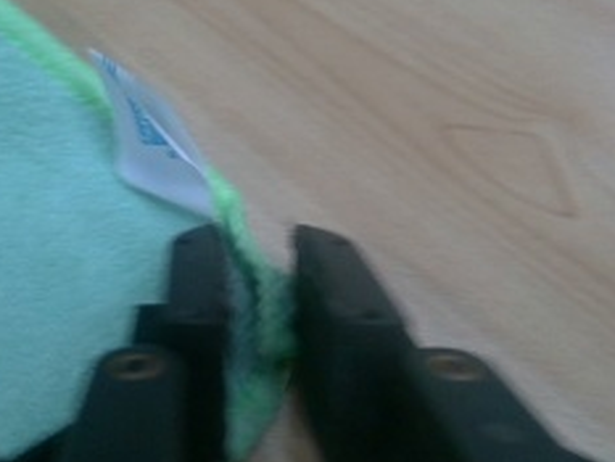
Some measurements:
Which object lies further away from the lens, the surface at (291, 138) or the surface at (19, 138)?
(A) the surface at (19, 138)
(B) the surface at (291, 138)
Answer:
(B) the surface at (291, 138)
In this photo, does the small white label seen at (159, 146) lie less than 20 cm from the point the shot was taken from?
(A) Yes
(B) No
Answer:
(A) Yes
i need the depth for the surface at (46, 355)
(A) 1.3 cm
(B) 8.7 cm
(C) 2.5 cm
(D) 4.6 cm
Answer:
(B) 8.7 cm
